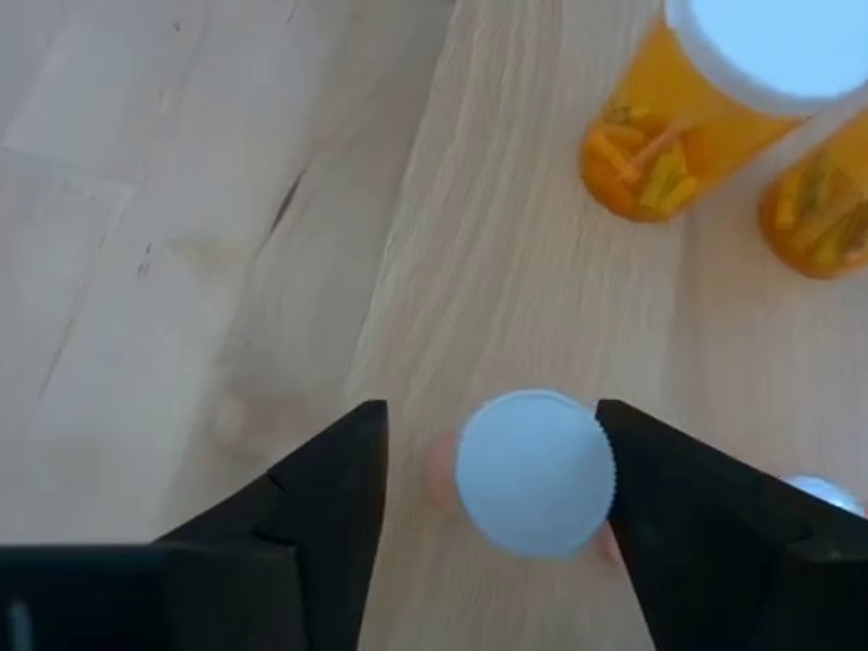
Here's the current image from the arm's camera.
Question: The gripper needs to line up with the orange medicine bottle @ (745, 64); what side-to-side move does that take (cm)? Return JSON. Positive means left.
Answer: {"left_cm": -5.1}

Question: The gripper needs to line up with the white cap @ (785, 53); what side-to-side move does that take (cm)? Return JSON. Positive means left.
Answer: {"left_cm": -6.0}

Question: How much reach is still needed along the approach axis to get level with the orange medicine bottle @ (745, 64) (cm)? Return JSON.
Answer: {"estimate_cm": 2.9}

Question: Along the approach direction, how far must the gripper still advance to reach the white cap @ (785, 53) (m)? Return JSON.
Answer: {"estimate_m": 0.032}

